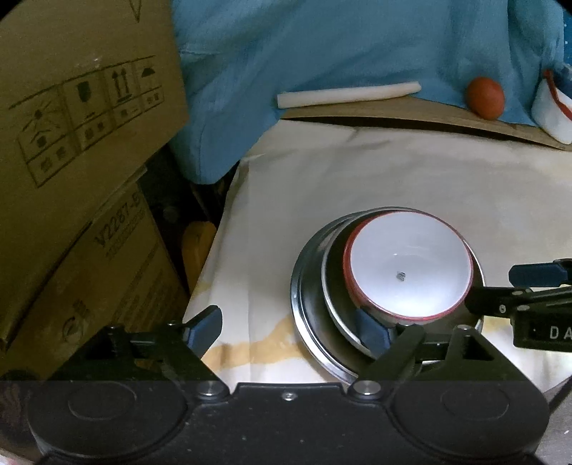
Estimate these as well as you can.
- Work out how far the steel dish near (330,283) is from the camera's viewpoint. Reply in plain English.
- The picture puts the steel dish near (330,283) at a depth of 7.0 inches.
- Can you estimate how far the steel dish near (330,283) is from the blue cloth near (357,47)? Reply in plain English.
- Straight-line distance, the blue cloth near (357,47) to the steel dish near (330,283): 12.7 inches.
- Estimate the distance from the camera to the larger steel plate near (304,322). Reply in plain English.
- In this image, the depth of the larger steel plate near (304,322) is roughly 7.4 inches.
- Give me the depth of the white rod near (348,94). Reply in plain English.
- The depth of the white rod near (348,94) is 11.8 inches.
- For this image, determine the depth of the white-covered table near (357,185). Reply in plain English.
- The z-distance from the camera to the white-covered table near (357,185) is 11.9 inches.
